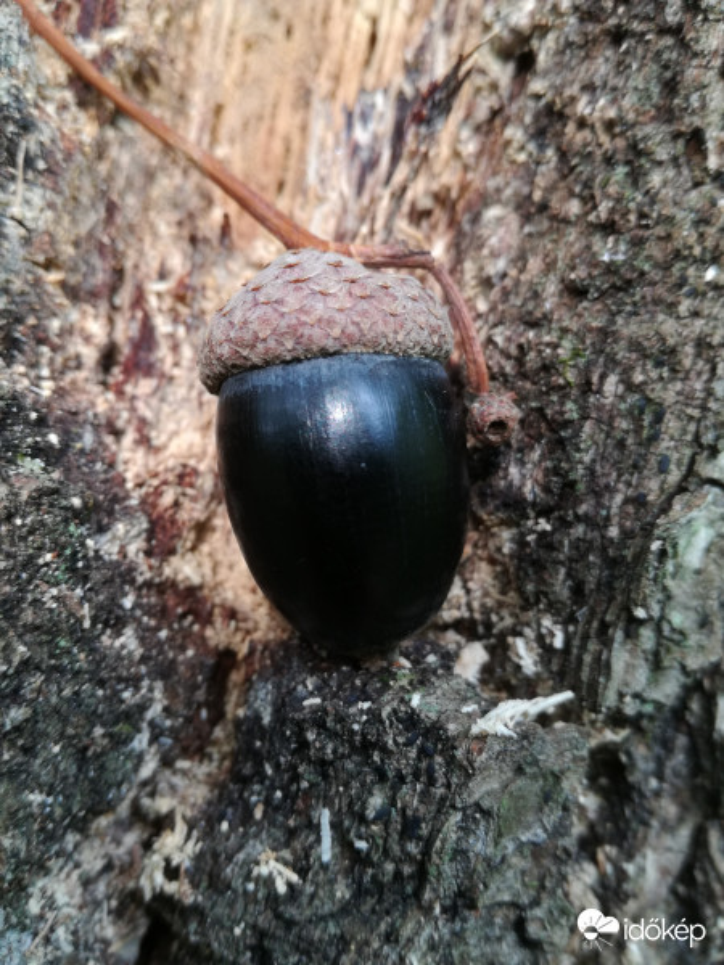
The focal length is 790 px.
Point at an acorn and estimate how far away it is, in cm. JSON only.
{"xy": [341, 446], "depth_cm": 5.5}
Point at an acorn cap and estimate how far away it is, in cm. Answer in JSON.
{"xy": [320, 317], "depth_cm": 5.7}
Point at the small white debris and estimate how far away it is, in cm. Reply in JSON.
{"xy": [517, 713], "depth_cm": 5.5}
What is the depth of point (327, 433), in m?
0.055
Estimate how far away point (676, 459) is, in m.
0.054
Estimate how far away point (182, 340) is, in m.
0.074
